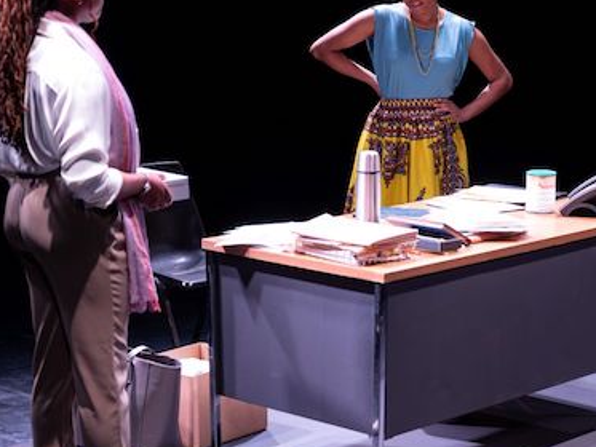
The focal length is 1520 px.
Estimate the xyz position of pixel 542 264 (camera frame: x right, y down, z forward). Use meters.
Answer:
(0.77, 0.13, 4.76)

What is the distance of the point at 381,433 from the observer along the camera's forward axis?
4311 mm

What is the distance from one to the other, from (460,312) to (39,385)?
125cm

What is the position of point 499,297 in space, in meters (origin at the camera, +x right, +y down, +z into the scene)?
(0.61, 0.23, 4.63)

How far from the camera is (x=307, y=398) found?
4.48 m

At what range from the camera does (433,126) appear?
5575 millimetres

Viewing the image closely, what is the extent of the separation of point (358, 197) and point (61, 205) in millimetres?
1083

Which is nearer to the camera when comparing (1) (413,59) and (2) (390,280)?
(2) (390,280)

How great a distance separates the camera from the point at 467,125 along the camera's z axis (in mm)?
10966

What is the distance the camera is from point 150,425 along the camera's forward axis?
476cm

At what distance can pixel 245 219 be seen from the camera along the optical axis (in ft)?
28.8

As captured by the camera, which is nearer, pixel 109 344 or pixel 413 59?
pixel 109 344

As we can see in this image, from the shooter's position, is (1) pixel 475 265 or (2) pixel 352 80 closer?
(1) pixel 475 265

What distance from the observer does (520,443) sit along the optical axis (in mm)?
5016

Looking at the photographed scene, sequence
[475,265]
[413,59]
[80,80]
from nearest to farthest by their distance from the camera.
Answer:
[80,80], [475,265], [413,59]

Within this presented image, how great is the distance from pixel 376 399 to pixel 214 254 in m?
0.72

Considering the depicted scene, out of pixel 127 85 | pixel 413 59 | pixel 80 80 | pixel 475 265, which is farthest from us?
pixel 127 85

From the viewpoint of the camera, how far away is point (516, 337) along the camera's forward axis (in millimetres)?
4711

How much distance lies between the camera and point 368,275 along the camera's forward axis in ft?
13.9

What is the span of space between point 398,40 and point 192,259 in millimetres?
1153

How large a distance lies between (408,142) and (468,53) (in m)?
0.43

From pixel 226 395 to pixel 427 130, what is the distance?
4.58ft

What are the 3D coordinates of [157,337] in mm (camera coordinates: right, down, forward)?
(-585, 475, 6334)
